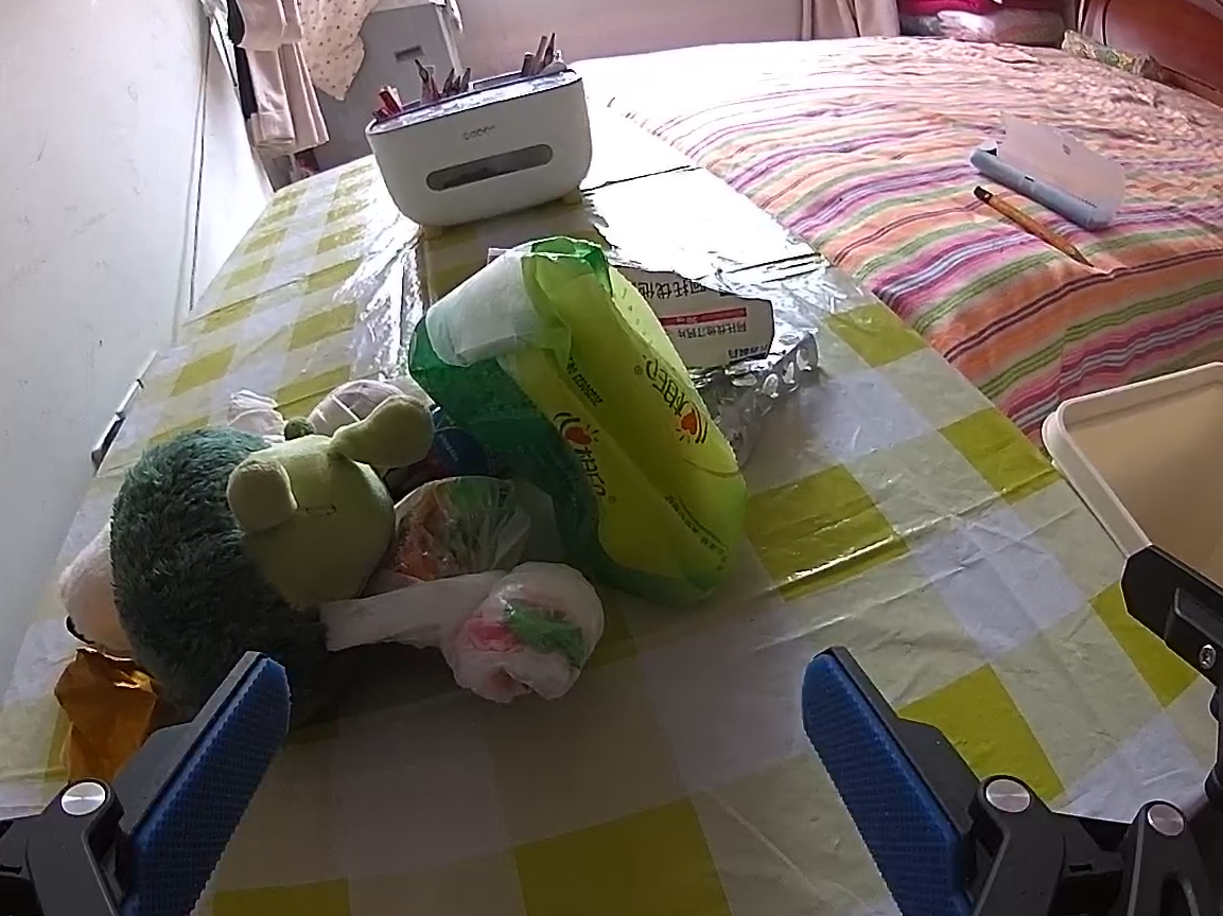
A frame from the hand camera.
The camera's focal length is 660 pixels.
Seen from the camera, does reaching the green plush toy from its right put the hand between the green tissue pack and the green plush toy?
yes
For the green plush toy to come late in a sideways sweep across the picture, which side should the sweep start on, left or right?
right
